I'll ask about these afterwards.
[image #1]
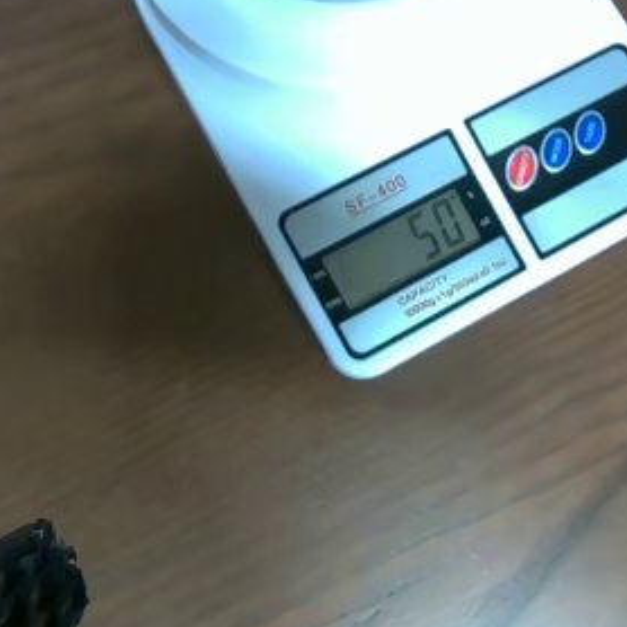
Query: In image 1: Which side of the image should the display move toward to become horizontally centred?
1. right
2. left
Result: 2
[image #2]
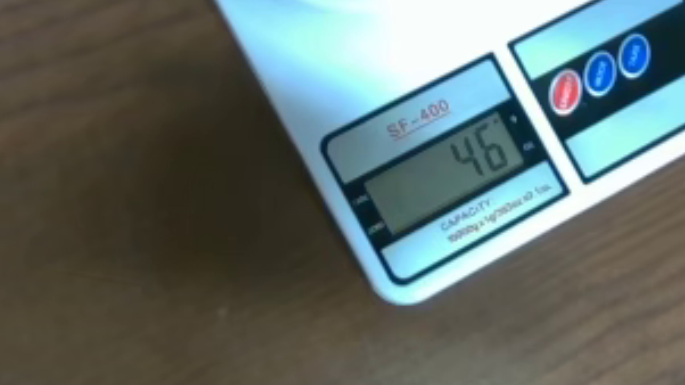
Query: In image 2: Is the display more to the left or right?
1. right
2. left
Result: 1
